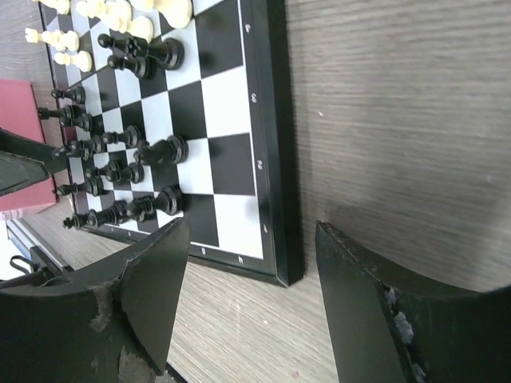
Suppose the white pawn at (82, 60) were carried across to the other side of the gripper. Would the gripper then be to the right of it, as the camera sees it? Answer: no
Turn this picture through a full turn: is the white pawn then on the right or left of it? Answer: left
